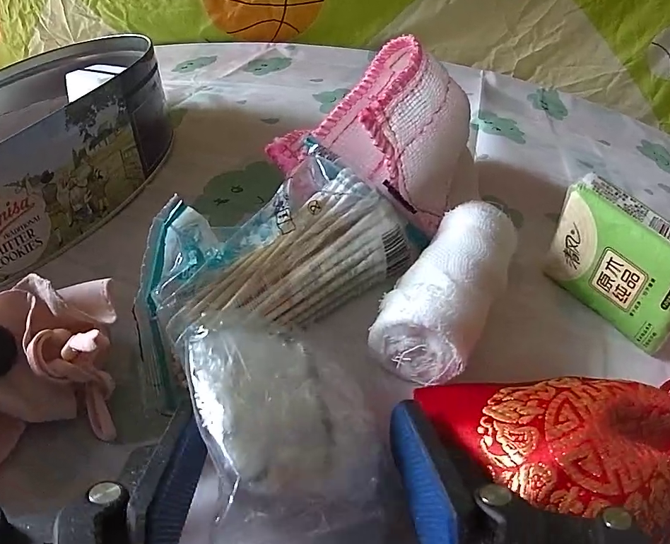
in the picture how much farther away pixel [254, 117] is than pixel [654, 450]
Estimated 22.0 cm.
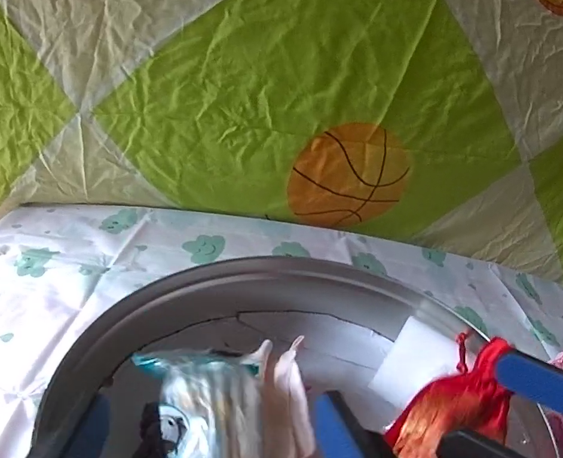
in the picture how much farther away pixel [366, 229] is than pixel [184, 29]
Estimated 14.3 cm.
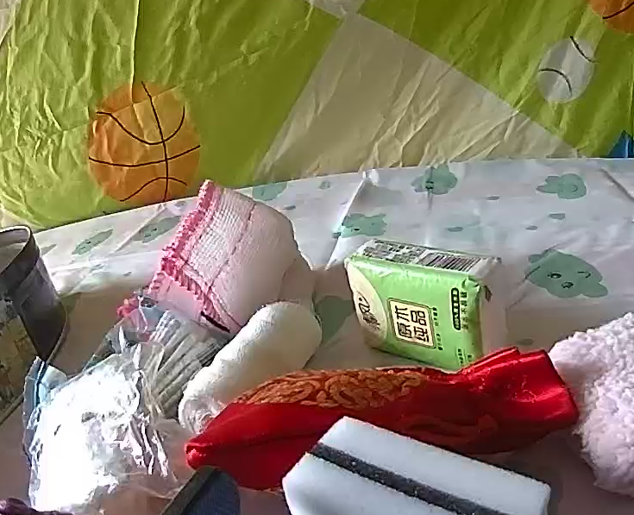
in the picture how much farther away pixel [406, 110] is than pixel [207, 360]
Estimated 28.7 cm.
